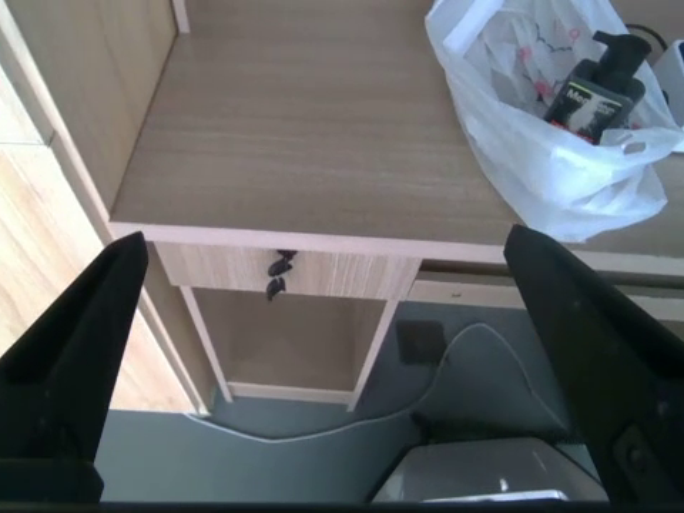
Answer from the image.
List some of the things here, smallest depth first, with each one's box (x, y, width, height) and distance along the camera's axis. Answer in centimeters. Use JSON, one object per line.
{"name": "black pump bottle", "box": [544, 31, 107, 113], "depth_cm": 43.3}
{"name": "white plastic bag", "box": [426, 0, 258, 242], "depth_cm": 58.9}

